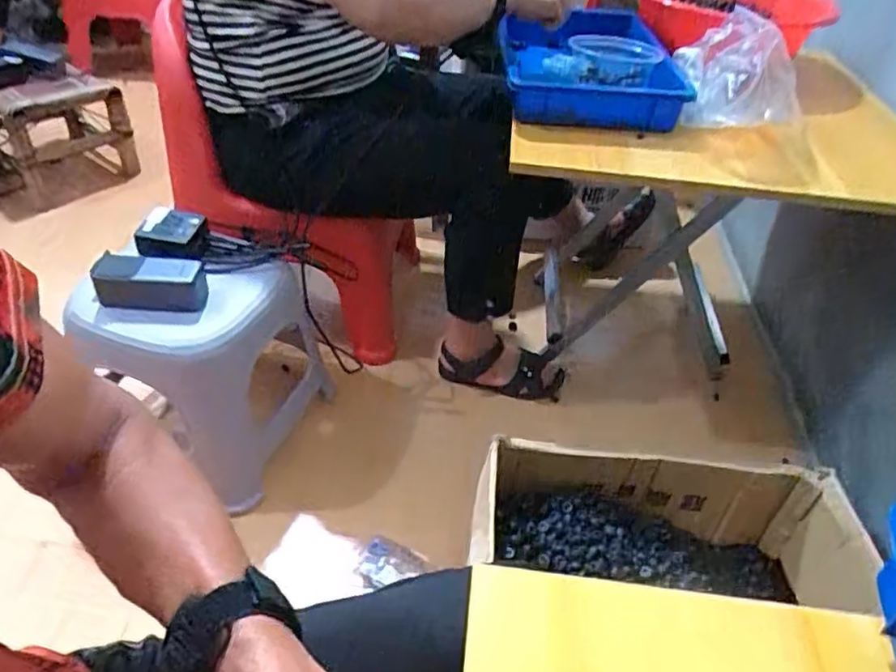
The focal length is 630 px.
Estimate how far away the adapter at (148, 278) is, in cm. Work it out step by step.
Opposite edges: (90, 277), (208, 286)
Physical size ≈ 15.6 cm
Size in pixels = √((208 − 90)² + (286 − 277)²) = 118 px
Depth = focal length × physical size ÷ size in pixels = 630 × 15.6 ÷ 118 = 83.3 cm
